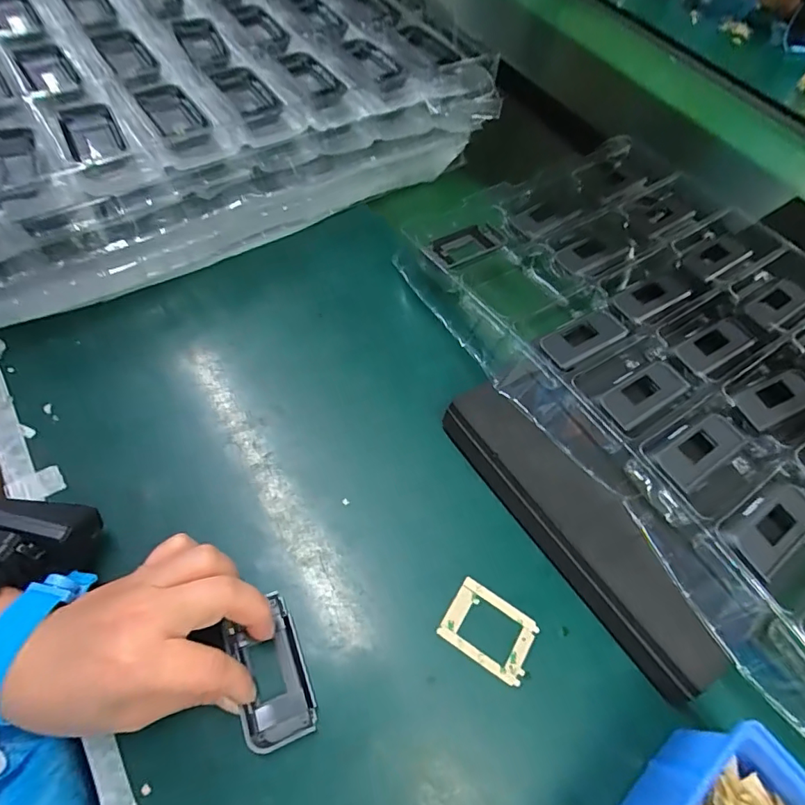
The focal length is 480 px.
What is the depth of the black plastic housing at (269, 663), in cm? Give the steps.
Edge pixels: (266, 596), (306, 736)
Real size ≈ 8.3 cm
Size in the image = sqrt((306 - 266)^2 + (736 - 596)^2) = 146 px
Depth = focal length * real size / size in the image = 480 * 8.3 / 146 = 27.3 cm
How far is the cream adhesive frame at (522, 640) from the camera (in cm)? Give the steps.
Edge pixels: (442, 618), (525, 674)
Real size ≈ 6.1 cm
Size in the image = sqrt((525 - 442)^2 + (674 - 618)^2) = 100 px
Depth = focal length * real size / size in the image = 480 * 6.1 / 100 = 29.3 cm
